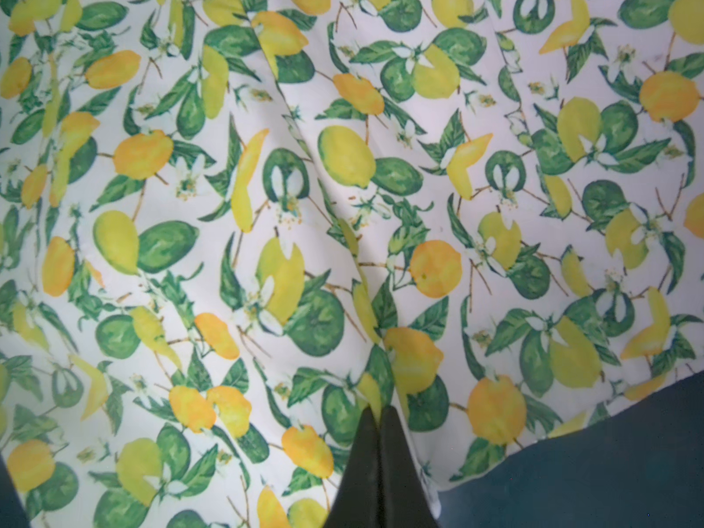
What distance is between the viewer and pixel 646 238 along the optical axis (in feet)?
0.42

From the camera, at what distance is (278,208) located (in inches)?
4.79

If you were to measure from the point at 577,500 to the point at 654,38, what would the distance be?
0.688 feet

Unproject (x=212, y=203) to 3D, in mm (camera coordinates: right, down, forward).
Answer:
(-57, -24, 128)

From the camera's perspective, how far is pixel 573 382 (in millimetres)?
130

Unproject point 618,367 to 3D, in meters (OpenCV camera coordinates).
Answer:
(0.122, 0.044, 0.127)

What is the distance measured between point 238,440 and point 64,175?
0.442 ft

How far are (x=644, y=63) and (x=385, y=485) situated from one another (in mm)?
206

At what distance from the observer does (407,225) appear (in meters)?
0.14

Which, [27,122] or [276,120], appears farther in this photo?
[27,122]

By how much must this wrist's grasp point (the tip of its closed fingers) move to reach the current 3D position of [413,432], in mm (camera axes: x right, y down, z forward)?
(22, 24, 41)

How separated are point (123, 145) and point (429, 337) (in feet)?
0.52

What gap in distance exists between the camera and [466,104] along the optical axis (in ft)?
0.47

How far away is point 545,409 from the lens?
0.430 feet

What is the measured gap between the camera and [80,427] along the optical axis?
15.3 cm

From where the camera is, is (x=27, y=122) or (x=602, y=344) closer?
(x=602, y=344)

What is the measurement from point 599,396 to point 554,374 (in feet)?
0.07

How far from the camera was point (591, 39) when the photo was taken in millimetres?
138

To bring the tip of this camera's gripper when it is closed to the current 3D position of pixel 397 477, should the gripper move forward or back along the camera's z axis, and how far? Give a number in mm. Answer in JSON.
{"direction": "back", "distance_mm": 29}

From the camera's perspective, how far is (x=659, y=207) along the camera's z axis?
128 mm

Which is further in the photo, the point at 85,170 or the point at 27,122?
the point at 27,122

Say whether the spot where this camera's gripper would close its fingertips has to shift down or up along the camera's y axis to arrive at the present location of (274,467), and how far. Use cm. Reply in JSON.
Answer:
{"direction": "down", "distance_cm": 3.2}

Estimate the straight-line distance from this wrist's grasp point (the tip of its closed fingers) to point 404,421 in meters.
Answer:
0.04

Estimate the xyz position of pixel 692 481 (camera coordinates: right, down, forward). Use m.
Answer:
(0.149, 0.089, 0.119)

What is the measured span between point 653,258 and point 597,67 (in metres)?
0.09
